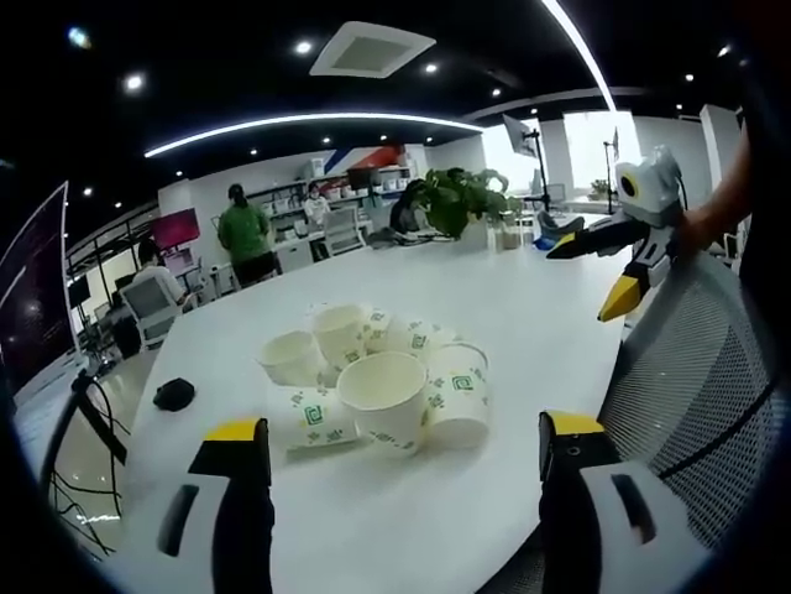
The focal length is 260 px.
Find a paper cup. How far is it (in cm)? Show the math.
Location: (336, 324)
Opposite edges: (317, 339), (363, 336)
Span in pixels = √((363 − 317)² + (339 − 336)²) = 46 px
Real span ≈ 5.8 cm
Depth = focal length × real span ÷ span in pixels = 260 × 5.8 ÷ 46 = 32.8 cm
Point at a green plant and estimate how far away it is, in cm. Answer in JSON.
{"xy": [454, 197], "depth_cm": 79.1}
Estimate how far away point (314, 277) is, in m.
0.94
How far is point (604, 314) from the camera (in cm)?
17.2
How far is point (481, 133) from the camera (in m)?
5.29
